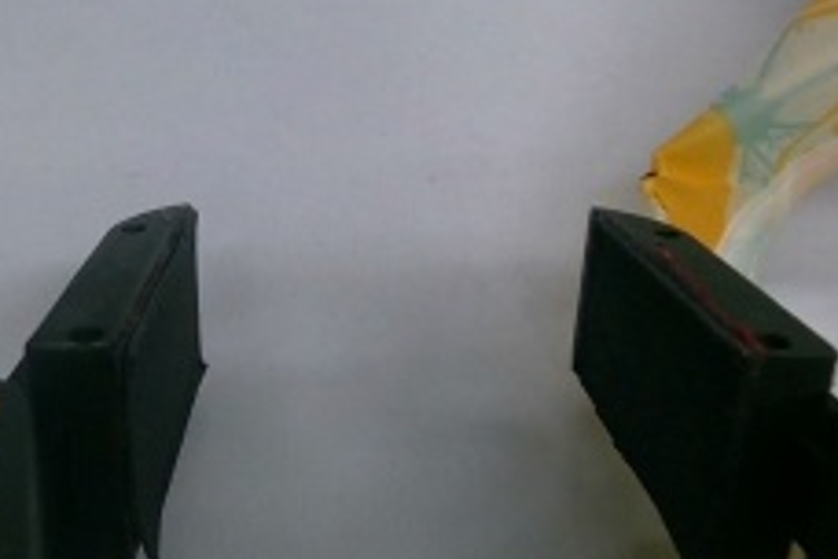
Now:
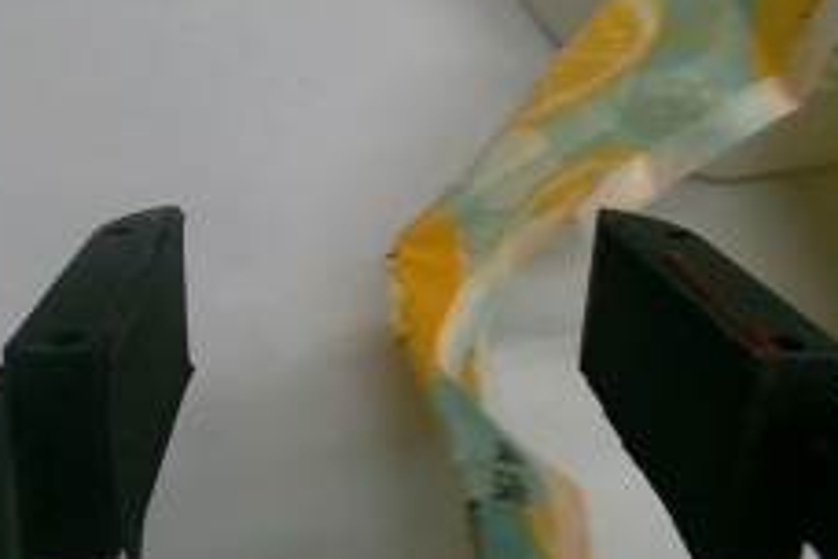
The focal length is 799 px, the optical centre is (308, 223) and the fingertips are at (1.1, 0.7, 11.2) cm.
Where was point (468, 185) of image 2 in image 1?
[757, 89]
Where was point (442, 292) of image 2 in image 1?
[709, 224]
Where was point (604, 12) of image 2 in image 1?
out of view
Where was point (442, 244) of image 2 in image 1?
[713, 164]
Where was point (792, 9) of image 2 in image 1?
out of view
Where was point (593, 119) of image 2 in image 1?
out of view
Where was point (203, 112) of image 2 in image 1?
[382, 2]
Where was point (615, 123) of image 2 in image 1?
out of view
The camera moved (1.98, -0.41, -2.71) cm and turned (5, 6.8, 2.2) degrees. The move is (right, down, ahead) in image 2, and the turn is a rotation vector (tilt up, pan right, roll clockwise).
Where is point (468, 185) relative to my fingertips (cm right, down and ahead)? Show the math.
In image 1: (757, 89)
Lens distortion: small
Without the rotation = (757, 89) rotated by (-5, -6.8, -2.2) degrees = (632, 151)
Parallax in x = 632 - 468 = 164 px
Pixels from centre = 632 - 308 = 324 px
Depth = (focal length × move right - pixels from centre × move ahead) / parallax = (799 × 1.98 - 324 × (-2.71)) / 164 = (1582.02 - (-878.04)) / 164 = 2460.06 / 164 = 15.0 cm
Right of the camera = (x - centre x) × depth / focal length = (468 - 308) × 15.0 / 799 = 3.0 cm
Down from the camera = (y - centre y) × depth / focal length = (185 - 223) × 15.0 / 799 = -0.7 cm
From the fingertips = (right, down, depth) - fingertips = (3.0, -0.7, 15.0) - (1.1, 0.7, 11.2) = (1.9, -1.4, 3.8) cm
Between the fingers? no
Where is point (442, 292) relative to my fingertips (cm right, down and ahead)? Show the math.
In image 1: (709, 224)
Lens distortion: small
Without the rotation = (709, 224) rotated by (-5, -6.8, -2.2) degrees = (599, 279)
Parallax in x = 599 - 442 = 157 px
Pixels from centre = 599 - 308 = 291 px
Depth = (focal length × move right - pixels from centre × move ahead) / parallax = (799 × 1.98 - 291 × (-2.71)) / 157 = (1582.02 - (-788.61)) / 157 = 2370.63 / 157 = 15.1 cm
Right of the camera = (x - centre x) × depth / focal length = (442 - 308) × 15.1 / 799 = 2.5 cm
Down from the camera = (y - centre y) × depth / focal length = (292 - 223) × 15.1 / 799 = 1.3 cm
From the fingertips = (right, down, depth) - fingertips = (2.5, 1.3, 15.1) - (1.1, 0.7, 11.2) = (1.4, 0.6, 3.9) cm
Between the fingers? no
